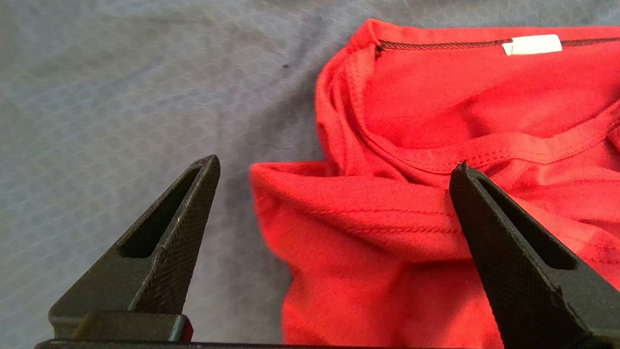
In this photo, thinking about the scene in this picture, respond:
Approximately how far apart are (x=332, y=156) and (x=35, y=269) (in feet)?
0.423

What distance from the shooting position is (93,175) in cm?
13.5

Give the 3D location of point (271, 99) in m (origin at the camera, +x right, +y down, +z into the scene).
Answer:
(-0.018, -0.039, 0.152)

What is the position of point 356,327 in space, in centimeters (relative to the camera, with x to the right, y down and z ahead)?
(1.7, 5.3, 11.2)

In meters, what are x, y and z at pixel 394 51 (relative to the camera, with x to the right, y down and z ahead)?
(0.043, -0.064, 0.157)

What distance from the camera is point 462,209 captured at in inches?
4.33

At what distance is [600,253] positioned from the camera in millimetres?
145

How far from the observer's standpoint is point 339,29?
0.536 feet

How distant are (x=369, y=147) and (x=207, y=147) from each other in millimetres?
72

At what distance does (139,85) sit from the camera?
0.142m

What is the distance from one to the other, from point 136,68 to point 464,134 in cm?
16.0

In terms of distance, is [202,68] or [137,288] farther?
[202,68]

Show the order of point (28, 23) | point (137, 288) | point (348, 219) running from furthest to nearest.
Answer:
point (28, 23) > point (348, 219) > point (137, 288)

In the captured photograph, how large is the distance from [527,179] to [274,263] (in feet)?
0.405

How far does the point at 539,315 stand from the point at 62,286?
16.5cm

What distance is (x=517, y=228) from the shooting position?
0.281 feet

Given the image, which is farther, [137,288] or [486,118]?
[486,118]

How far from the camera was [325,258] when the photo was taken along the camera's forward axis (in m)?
0.115

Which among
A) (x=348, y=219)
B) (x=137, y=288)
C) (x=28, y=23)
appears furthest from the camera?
(x=28, y=23)

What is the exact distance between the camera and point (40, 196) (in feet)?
0.432

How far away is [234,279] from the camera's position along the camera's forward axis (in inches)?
5.47

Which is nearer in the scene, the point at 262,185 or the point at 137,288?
the point at 137,288

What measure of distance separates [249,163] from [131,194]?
0.052 meters
